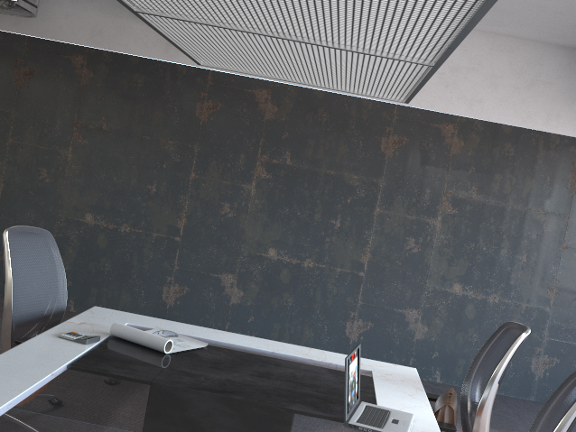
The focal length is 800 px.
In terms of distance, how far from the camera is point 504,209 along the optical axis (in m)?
7.52

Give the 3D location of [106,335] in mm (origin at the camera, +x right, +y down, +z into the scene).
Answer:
(-916, 600, 4079)

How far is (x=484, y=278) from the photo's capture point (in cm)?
756

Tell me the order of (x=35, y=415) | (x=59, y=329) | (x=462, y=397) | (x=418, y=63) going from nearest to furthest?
(x=35, y=415) → (x=418, y=63) → (x=59, y=329) → (x=462, y=397)

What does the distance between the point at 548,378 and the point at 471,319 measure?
92 centimetres

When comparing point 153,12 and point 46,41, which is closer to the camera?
point 153,12

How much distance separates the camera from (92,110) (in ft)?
25.4

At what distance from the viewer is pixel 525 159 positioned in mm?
7483

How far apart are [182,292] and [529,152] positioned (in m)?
3.56

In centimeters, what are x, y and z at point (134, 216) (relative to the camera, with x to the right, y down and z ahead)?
(-148, 1, 776)

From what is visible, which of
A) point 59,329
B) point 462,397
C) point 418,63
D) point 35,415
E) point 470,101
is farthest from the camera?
point 470,101

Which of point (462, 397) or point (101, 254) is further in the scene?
point (101, 254)

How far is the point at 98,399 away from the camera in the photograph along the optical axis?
3077 mm

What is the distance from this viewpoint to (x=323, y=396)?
368 cm

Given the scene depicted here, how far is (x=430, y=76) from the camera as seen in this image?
3.72 meters

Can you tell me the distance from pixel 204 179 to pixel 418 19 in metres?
5.21

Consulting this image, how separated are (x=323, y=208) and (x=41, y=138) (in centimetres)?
280

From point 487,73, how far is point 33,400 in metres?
5.69

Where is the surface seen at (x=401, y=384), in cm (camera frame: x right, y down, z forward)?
(59, 88, 415)

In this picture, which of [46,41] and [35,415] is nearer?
[35,415]

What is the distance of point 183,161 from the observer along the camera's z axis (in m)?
7.70

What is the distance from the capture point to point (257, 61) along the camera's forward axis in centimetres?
458

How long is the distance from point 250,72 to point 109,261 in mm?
3356
